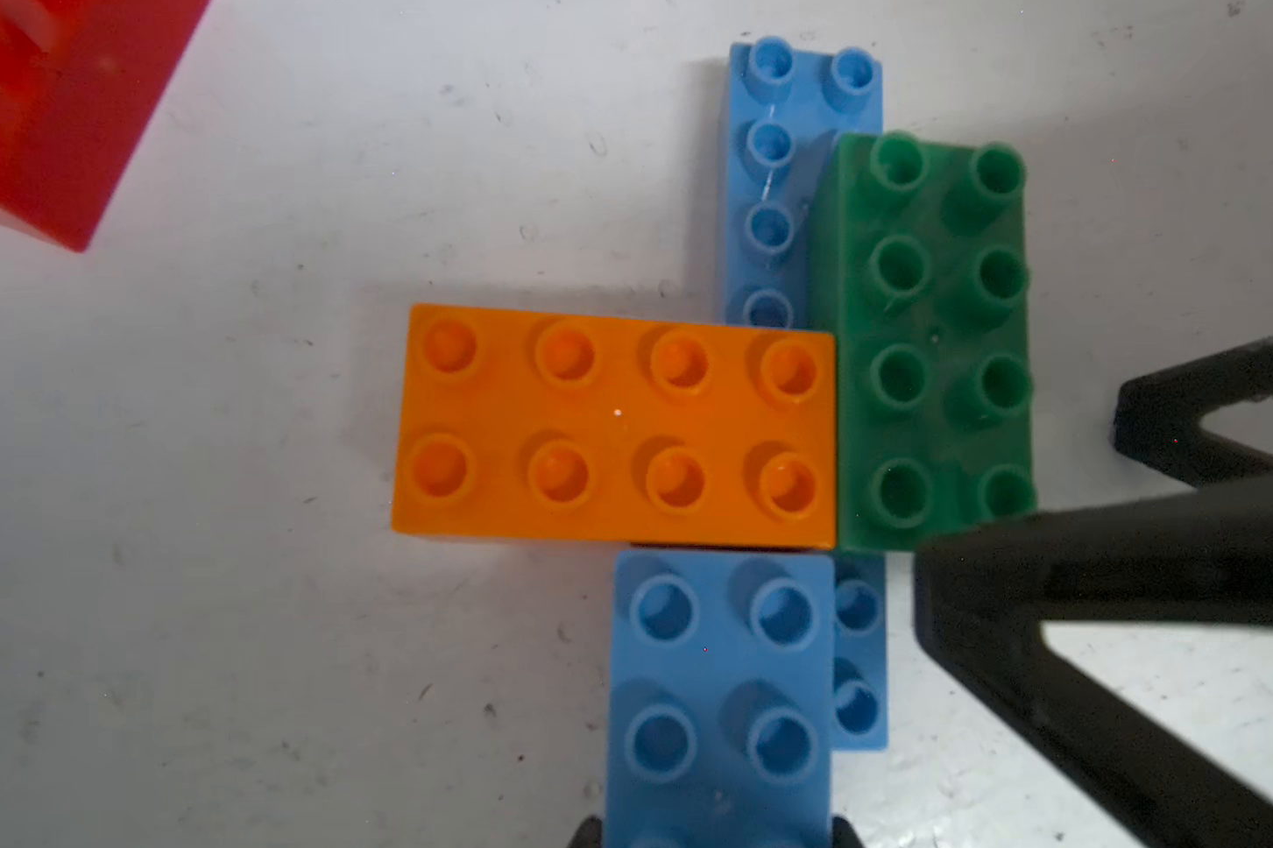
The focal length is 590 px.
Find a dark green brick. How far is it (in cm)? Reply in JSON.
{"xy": [935, 342], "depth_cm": 9.2}
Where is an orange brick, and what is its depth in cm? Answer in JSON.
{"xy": [610, 424], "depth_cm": 8.8}
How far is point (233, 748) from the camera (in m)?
0.110
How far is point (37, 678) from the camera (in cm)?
10.8
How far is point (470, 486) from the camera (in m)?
0.085
